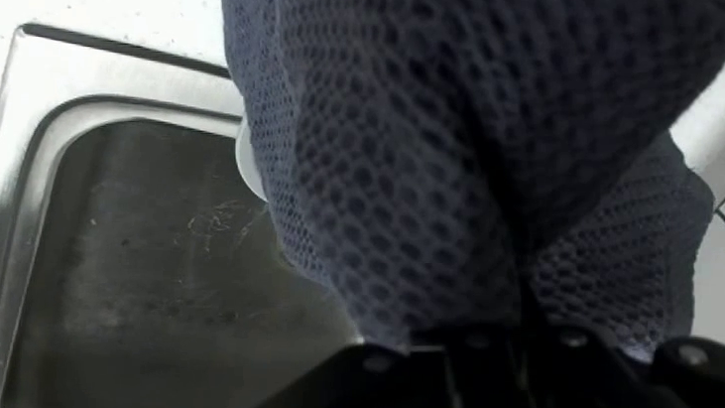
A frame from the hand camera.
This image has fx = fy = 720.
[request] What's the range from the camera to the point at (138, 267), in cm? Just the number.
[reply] 69.8
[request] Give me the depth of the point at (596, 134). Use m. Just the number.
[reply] 0.129
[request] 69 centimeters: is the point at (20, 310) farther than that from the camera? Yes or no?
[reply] No
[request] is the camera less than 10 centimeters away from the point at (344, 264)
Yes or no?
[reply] No
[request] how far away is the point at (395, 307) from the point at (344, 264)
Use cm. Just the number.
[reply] 1.3
